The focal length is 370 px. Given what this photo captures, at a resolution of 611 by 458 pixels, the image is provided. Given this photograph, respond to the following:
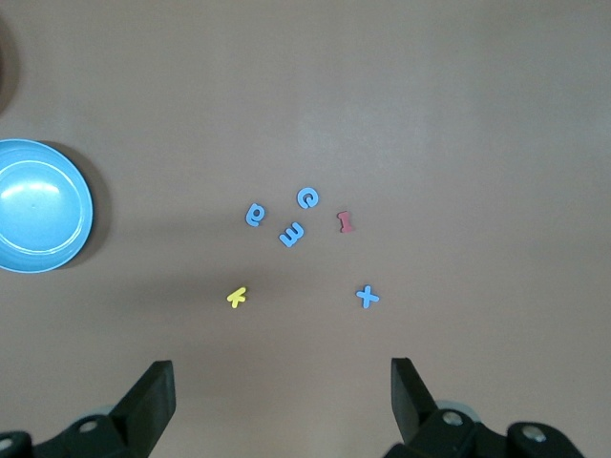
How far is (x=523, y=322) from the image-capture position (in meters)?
0.617

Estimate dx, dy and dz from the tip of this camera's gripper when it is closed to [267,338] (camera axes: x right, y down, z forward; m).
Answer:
(-0.054, 0.117, 0.442)

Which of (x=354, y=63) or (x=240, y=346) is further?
(x=240, y=346)

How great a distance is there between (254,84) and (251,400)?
51.0cm

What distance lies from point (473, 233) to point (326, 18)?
1.308ft

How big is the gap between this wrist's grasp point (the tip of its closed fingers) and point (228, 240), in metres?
0.433

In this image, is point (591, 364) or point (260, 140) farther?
point (591, 364)

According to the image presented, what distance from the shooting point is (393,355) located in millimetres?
618

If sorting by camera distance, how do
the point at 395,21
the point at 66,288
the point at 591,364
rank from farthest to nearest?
the point at 591,364 > the point at 66,288 > the point at 395,21

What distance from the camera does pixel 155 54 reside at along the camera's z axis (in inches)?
21.10

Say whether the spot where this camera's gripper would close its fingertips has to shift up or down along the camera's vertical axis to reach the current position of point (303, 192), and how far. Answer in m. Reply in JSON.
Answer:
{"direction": "up", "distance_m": 0.118}

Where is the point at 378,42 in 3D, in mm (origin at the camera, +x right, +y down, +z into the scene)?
(105, -279, 544)

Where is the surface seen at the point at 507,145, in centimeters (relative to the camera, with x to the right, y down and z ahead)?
(31.2, -13.3, 57.2)

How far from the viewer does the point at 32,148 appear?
1.745ft

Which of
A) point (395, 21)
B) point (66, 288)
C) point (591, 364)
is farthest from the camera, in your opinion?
point (591, 364)

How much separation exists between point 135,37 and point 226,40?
13.3cm

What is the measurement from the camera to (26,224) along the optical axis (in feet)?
1.830

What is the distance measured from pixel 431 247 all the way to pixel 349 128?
230mm

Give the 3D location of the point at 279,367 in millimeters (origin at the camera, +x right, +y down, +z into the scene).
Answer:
(-47, 229, 614)

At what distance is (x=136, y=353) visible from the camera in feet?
1.974

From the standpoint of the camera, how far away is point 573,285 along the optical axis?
2.002 ft

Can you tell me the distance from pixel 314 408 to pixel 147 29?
65.2cm

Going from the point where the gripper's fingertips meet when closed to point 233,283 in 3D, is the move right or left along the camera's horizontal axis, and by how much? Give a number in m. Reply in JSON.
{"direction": "left", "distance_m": 0.107}

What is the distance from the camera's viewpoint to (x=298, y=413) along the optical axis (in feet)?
2.060

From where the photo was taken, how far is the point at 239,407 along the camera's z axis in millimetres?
623

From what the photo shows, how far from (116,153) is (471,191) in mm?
549
